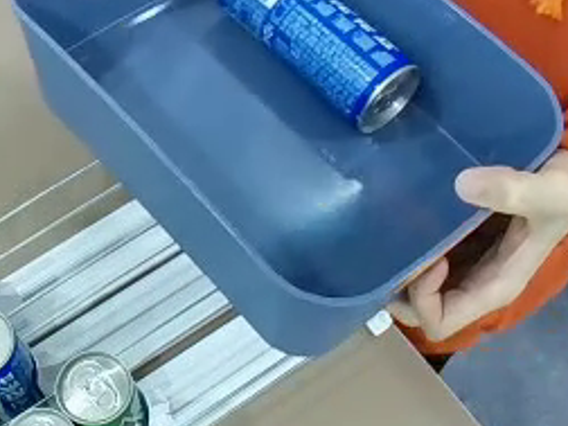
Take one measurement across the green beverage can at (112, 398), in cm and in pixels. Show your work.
True size ≈ 4.8 cm
Edges: (74, 423), (134, 384)
Apparent size = √((134 − 74)² + (423 − 384)²) = 72 px
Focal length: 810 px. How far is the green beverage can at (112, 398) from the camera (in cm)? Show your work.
Depth = focal length × true size ÷ apparent size = 810 × 4.8 ÷ 72 = 54.0 cm
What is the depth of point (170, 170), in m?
0.38
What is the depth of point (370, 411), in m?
0.67
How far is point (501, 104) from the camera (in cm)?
42.7
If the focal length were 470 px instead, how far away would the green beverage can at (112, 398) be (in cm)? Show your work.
Depth = focal length × true size ÷ apparent size = 470 × 4.8 ÷ 72 = 31.3 cm
